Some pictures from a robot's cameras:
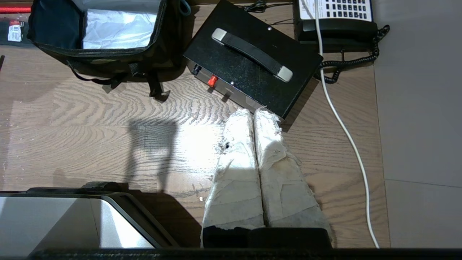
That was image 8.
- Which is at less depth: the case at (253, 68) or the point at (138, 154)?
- The case at (253, 68), by the look of it.
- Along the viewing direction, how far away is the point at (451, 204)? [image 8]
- About 413 mm.
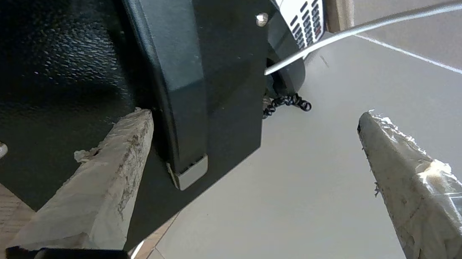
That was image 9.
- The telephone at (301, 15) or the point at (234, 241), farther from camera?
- The point at (234, 241) is further.
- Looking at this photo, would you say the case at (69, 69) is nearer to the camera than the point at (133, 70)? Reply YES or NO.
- YES
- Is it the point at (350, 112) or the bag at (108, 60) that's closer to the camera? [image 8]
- The bag at (108, 60) is closer to the camera.
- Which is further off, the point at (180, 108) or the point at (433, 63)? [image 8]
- The point at (180, 108) is further away.
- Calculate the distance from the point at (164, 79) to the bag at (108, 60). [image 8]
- approx 165 mm
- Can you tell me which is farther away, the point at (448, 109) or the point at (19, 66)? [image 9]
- That's the point at (448, 109).
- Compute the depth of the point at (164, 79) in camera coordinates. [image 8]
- About 664 mm from the camera.
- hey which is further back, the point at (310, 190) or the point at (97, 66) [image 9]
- Probably the point at (310, 190).
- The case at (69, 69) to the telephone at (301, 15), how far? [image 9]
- I'd say 354 mm.
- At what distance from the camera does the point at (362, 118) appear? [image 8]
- Approximately 628 mm.
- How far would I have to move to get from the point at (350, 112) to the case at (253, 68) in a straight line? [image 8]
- I'd say 316 mm.
